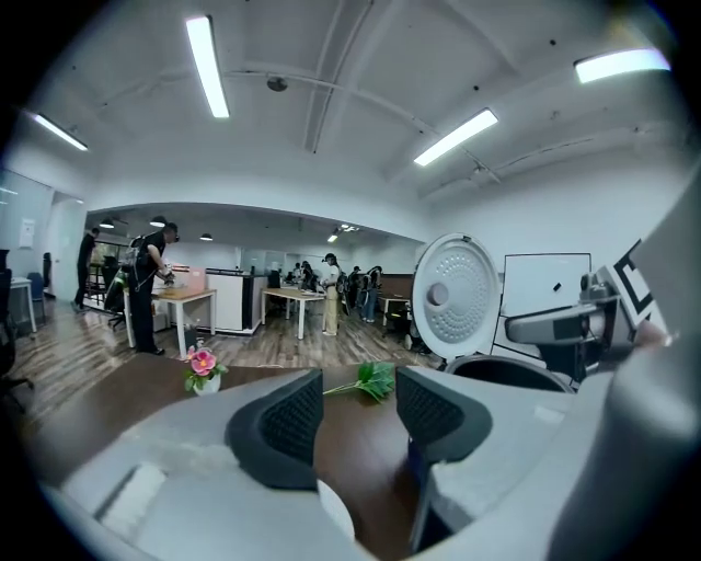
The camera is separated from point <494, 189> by 202 centimetres.
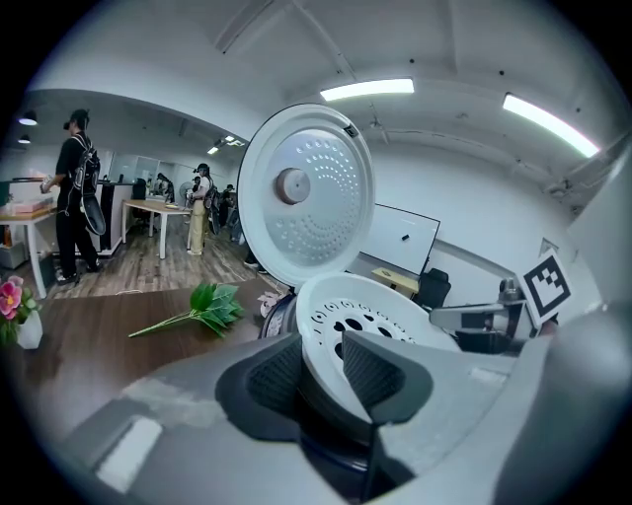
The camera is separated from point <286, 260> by 19 centimetres.
